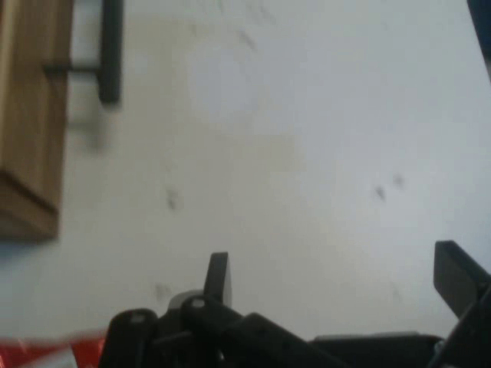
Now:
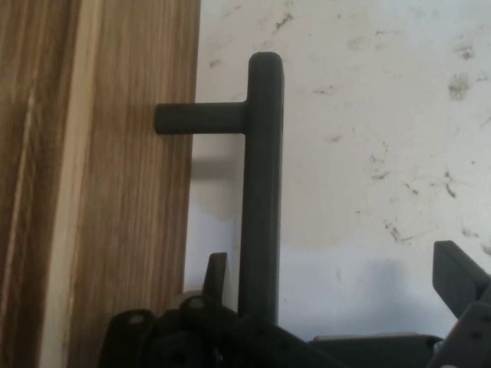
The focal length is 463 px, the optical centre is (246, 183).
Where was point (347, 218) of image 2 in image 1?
[171, 24]
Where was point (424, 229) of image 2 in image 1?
[211, 28]
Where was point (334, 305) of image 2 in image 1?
[163, 65]
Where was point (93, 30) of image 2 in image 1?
out of view
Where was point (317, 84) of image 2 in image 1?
out of view
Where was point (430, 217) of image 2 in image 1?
[214, 22]
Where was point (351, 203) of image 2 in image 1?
[173, 16]
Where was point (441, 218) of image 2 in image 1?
[219, 23]
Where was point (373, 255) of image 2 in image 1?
[184, 41]
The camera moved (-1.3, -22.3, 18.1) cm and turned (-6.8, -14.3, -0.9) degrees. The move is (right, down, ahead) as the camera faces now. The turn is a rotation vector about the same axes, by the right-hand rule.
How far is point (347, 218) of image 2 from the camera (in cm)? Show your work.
Same point in image 1: (171, 24)
Lens distortion: small
Corrected for the turn = (171, 24) rotated by (6.8, 14.3, 0.9) degrees = (290, -39)
Disparity in y = -39 - 218 = -257 px
Pixels from centre = -39 - 183 = -222 px
Depth = (focal length * move down - pixels from centre * move ahead) / disparity = (463 * (-22.3) - (-222) * 18.1) / (-257) = (-10324.9 - (-4018.2)) / (-257) = -6306.7 / (-257) = 24.5 cm
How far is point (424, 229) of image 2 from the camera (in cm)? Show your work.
Same point in image 1: (211, 28)
Lens distortion: small
Corrected for the turn = (211, 28) rotated by (6.8, 14.3, 0.9) degrees = (332, -38)
Disparity in y = -38 - 229 = -267 px
Pixels from centre = -38 - 183 = -221 px
Depth = (focal length * move down - pixels from centre * move ahead) / disparity = (463 * (-22.3) - (-221) * 18.1) / (-267) = (-10324.9 - (-4000.1)) / (-267) = -6324.8 / (-267) = 23.7 cm
